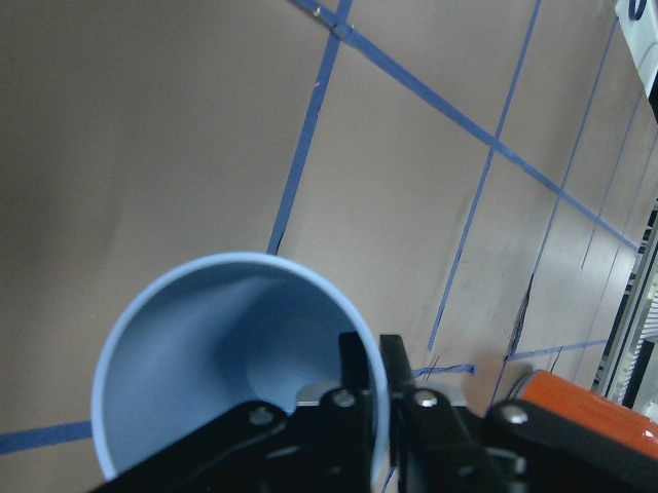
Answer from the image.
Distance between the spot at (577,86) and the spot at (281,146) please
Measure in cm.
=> 46.3 cm
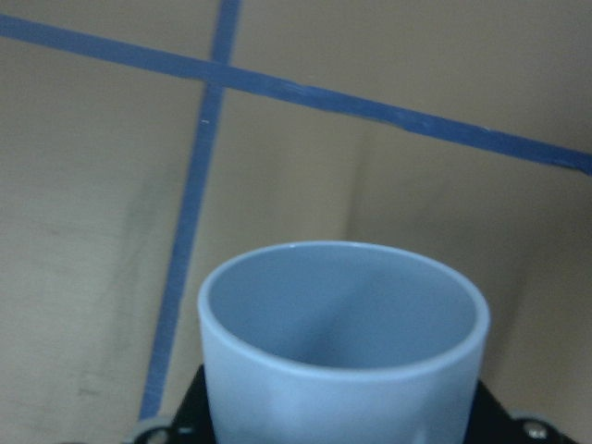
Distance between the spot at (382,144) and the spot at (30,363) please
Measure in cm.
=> 21.0 cm
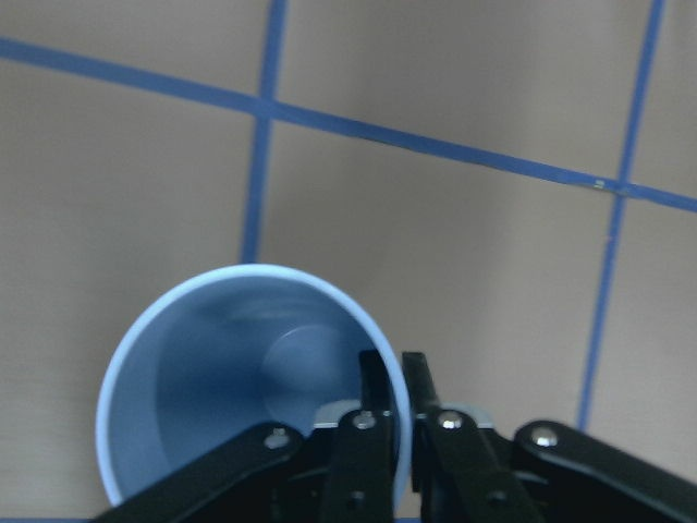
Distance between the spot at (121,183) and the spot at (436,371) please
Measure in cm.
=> 21.7 cm
